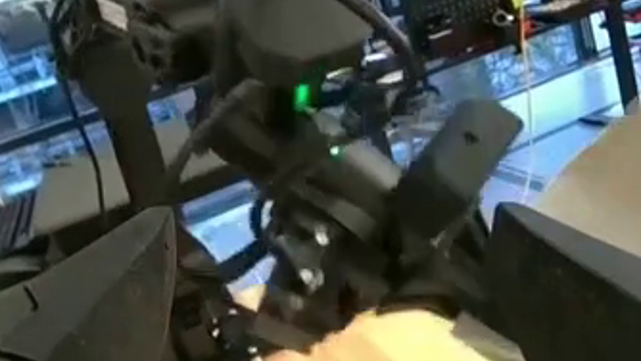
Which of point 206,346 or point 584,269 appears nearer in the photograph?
point 584,269

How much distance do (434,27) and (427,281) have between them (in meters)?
2.329

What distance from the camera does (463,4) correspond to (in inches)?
100.04

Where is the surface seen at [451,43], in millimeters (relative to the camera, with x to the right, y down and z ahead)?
(541, -572, 2560)

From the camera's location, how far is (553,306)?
8.9cm

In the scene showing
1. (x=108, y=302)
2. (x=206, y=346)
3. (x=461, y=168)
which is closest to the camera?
(x=108, y=302)

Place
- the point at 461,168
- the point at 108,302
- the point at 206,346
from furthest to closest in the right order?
the point at 206,346 → the point at 461,168 → the point at 108,302

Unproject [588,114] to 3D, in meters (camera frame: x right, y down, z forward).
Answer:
(1.671, -0.423, 3.957)

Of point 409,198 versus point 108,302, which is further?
point 409,198

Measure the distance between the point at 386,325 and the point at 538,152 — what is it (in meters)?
3.157

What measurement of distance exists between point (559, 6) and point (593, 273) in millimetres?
3060

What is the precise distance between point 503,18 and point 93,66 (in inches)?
93.46

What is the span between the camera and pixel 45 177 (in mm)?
1411

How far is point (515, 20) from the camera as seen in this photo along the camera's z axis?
8.619ft

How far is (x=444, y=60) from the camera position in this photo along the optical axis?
8.416 feet

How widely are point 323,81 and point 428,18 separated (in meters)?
2.310

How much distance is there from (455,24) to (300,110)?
237.0 centimetres

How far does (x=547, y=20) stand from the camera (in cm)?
278.4

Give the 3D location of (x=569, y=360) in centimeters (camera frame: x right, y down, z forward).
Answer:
(3.3, 2.4, 8.6)

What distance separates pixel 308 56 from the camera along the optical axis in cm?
29.9

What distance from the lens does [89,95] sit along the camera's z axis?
0.542 meters

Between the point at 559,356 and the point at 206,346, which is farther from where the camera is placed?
the point at 206,346

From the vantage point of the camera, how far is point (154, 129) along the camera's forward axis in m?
0.594
